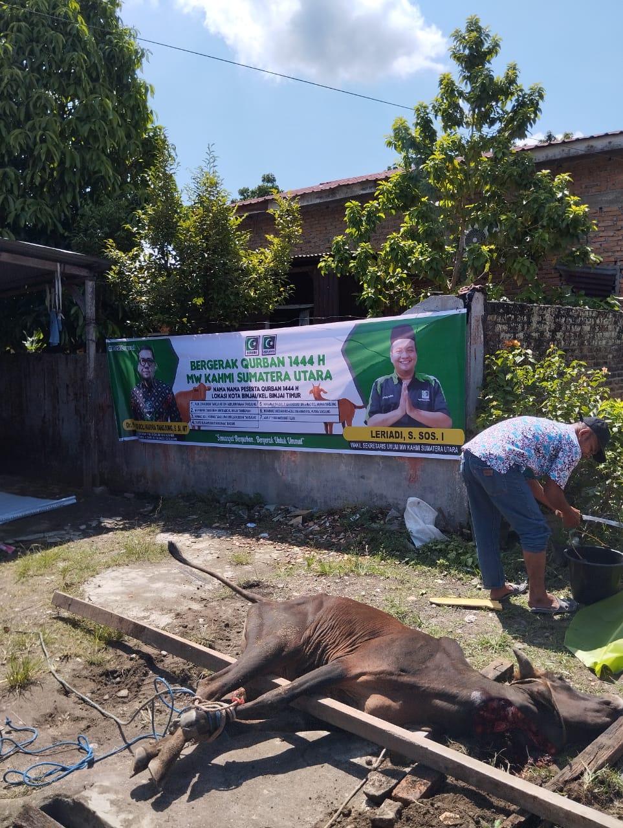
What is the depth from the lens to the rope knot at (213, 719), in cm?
295.7
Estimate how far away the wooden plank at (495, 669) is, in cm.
358.2
